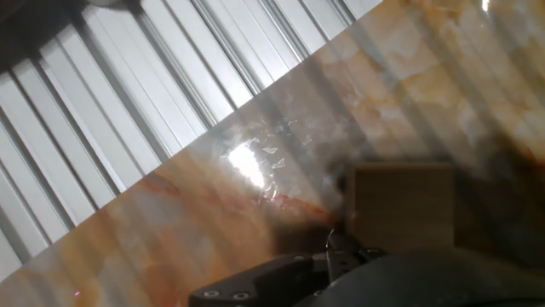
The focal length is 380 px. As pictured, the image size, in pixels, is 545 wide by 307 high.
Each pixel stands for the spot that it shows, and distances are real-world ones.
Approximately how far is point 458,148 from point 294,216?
0.14m

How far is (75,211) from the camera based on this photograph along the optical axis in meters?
0.31

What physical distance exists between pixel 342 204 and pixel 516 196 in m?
0.13

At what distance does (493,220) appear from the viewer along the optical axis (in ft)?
0.97

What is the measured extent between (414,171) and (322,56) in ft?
0.39

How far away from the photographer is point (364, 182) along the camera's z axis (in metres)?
0.24

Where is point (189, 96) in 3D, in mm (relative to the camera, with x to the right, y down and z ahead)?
(-71, -47, 309)

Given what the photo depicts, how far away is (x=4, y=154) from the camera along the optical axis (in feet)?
1.03

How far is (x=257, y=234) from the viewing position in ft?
0.99

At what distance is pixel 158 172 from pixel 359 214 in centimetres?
16.2

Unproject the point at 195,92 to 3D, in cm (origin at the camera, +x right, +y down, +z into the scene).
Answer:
(-6.6, -5.0, 30.9)

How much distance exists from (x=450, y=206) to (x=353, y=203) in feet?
0.19

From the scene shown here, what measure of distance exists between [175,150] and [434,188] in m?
0.19

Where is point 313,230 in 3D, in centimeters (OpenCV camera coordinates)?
(2.8, 5.9, 30.1)

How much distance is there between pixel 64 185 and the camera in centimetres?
31.1

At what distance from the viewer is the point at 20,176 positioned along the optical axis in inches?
12.32

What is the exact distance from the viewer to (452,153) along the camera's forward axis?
299mm

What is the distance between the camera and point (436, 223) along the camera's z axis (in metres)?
0.24
